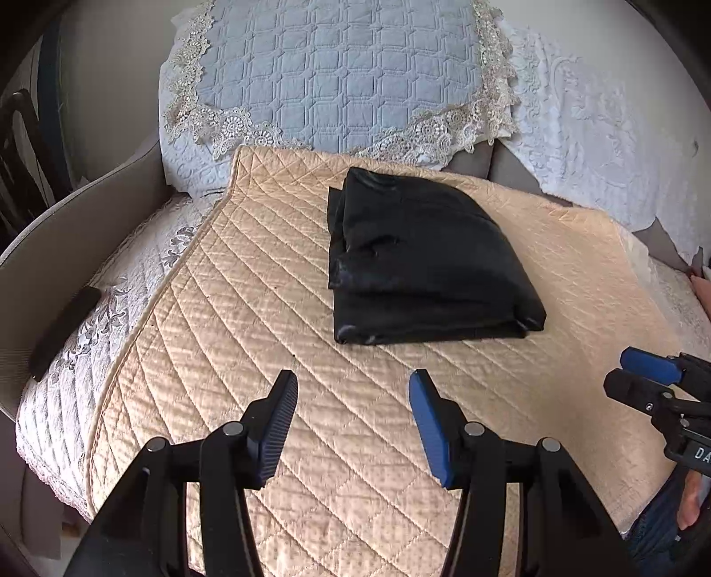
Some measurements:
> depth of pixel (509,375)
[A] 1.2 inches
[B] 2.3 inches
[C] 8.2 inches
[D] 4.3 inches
[C]
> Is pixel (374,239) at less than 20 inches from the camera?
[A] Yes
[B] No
[A]
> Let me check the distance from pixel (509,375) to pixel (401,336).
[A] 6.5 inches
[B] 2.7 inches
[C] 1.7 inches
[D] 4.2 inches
[D]
